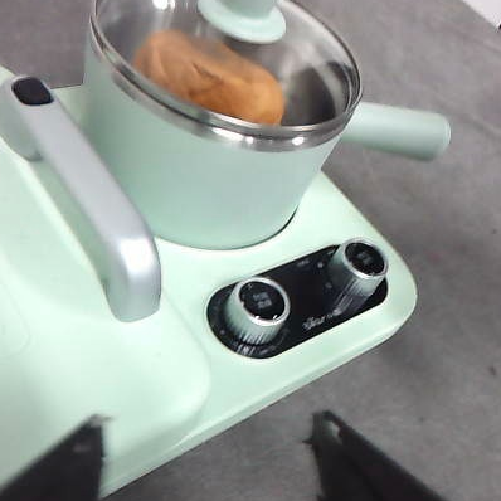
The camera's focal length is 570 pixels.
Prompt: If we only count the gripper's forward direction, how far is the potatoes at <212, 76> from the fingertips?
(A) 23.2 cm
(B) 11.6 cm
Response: (A) 23.2 cm

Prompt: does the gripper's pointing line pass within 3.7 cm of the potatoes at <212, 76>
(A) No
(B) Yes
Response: (A) No

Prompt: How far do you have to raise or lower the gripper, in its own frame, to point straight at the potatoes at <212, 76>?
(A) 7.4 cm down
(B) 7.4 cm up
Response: (B) 7.4 cm up

